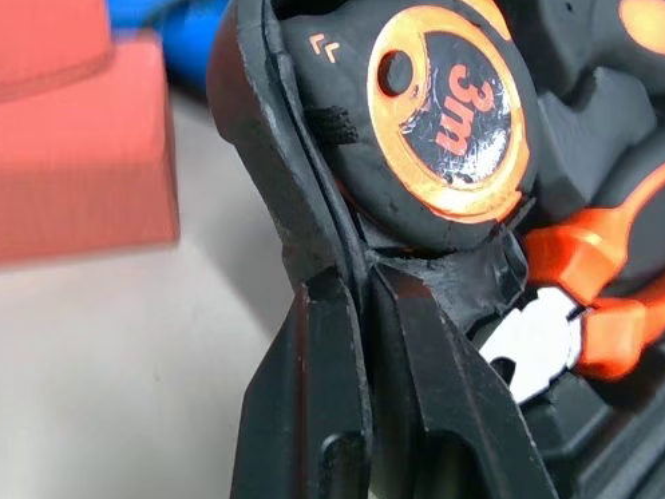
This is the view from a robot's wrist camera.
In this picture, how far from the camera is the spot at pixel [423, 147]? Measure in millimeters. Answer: It's roughly 105 mm from the lens.
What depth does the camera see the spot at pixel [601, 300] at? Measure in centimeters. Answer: The depth is 14 cm.
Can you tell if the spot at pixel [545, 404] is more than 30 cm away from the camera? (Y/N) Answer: N
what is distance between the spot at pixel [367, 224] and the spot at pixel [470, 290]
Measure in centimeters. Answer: Roughly 3 cm in a straight line.
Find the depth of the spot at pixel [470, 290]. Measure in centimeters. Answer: Estimated at 12 cm.
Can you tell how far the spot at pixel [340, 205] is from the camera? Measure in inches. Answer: The spot at pixel [340, 205] sits about 4 in away.
